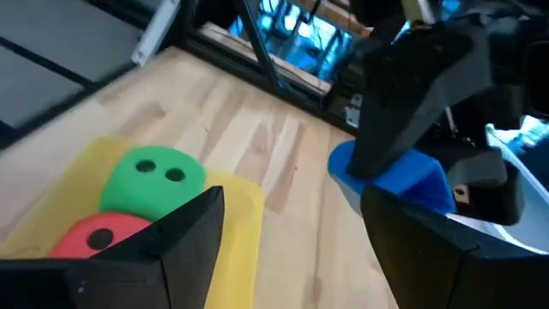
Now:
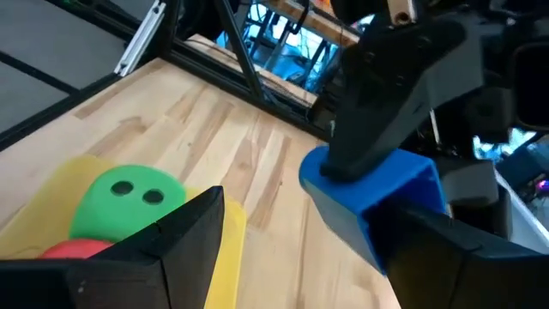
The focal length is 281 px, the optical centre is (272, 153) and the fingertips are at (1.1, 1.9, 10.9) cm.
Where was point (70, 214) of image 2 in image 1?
[98, 190]
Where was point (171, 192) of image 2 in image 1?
[192, 171]
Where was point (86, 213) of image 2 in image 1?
[113, 189]
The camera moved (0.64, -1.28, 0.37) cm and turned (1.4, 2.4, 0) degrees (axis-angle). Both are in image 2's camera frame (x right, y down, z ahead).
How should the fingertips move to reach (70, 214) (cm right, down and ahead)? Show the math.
In image 1: (98, 190)
Lens distortion: small
Without the rotation = (98, 190) rotated by (-1.4, -2.4, 0) degrees = (81, 198)
Parallax in y = 198 − 214 = -16 px
Pixels from centre = 198 − 153 = 45 px
Depth = (focal length × move down − pixels from centre × move ahead) ÷ parallax = (281 × (-1.28) − 45 × 0.37) ÷ (-16) = (-359.68 − 16.65) ÷ (-16) = -376.33 ÷ (-16) = 23.5 cm
Right of the camera ≈ -17.1 cm
Down from the camera ≈ 5.2 cm
Offset = (right, down, depth) − fingertips = (-17.1, 5.2, 23.5) − (1.1, 1.9, 10.9) = (-18.2, 3.3, 12.6) cm
Would the fingertips close on that exact spot? no
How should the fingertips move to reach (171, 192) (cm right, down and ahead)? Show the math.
In image 1: (192, 171)
Lens distortion: small
Without the rotation = (192, 171) rotated by (-1.4, -2.4, 0) degrees = (179, 178)
Parallax in y = 178 − 192 = -14 px
Pixels from centre = 178 − 153 = 25 px
Depth = (focal length × move down − pixels from centre × move ahead) ÷ parallax = (281 × (-1.28) − 25 × 0.37) ÷ (-14) = (-359.68 − 9.25) ÷ (-14) = -368.93 ÷ (-14) = 26.4 cm
Right of the camera = (x − centre x) × depth ÷ focal length = (171 − 272) × 26.4 ÷ 281 = -9.5 cm
Down from the camera = (y − centre y) × depth ÷ focal length = (192 − 153) × 26.4 ÷ 281 = 3.7 cm
Offset = (right, down, depth) − fingertips = (-9.5, 3.7, 26.4) − (1.1, 1.9, 10.9) = (-10.6, 1.8, 15.5) cm
Would the fingertips close on that exact spot? no
